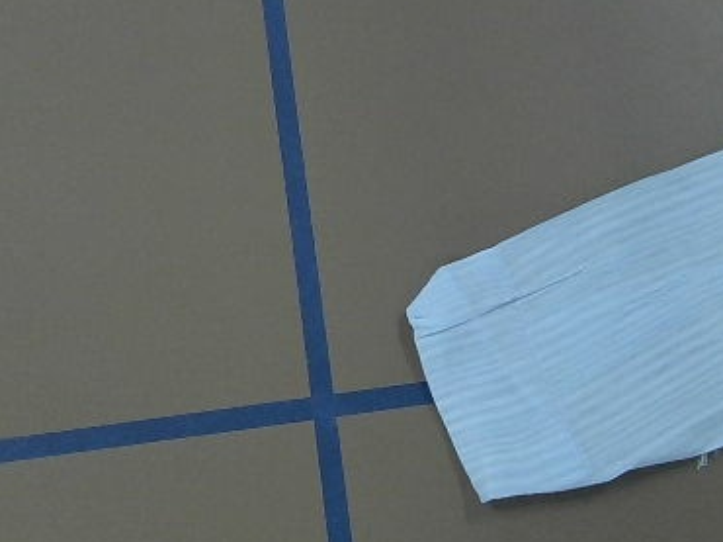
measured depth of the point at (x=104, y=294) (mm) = 402
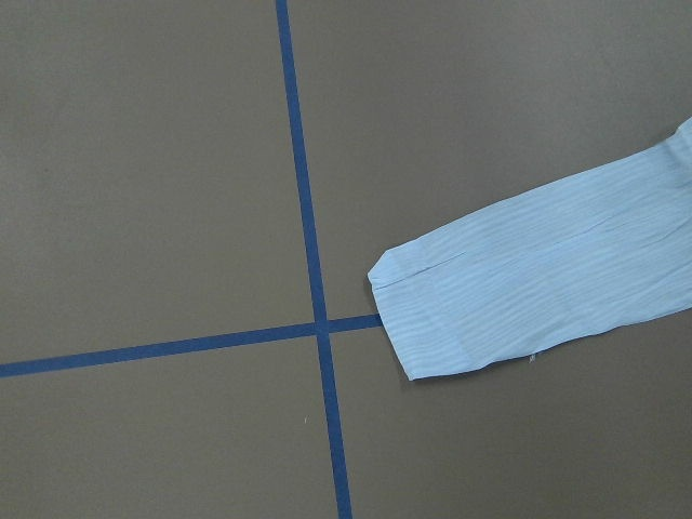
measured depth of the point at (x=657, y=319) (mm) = 397
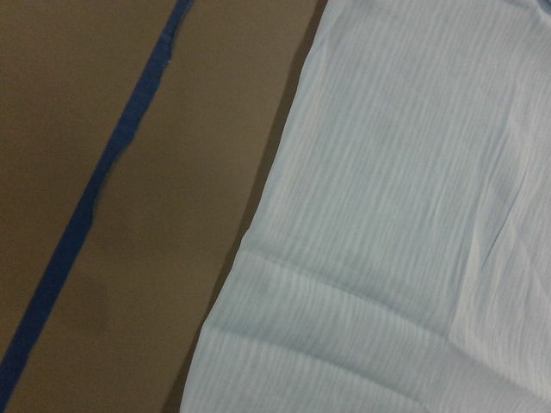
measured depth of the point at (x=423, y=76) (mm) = 252
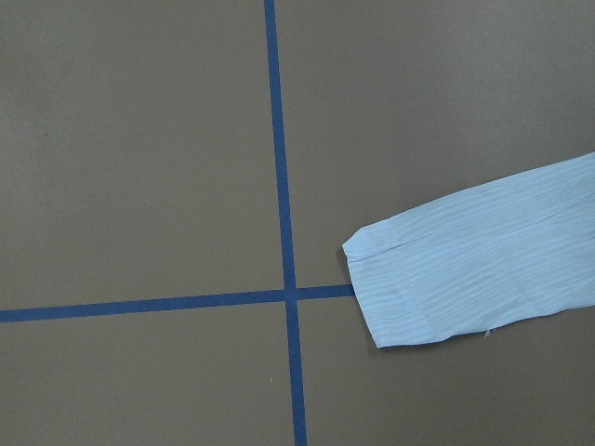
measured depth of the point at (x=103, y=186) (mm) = 383
